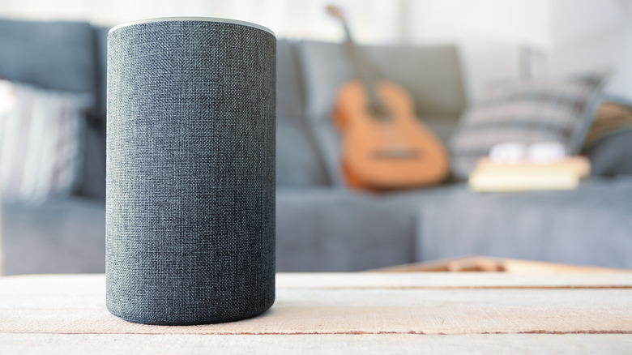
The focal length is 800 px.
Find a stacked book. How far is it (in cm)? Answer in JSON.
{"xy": [528, 174], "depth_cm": 166.6}
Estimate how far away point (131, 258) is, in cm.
96.2
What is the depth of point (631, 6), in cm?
233.2
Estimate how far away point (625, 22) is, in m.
2.331
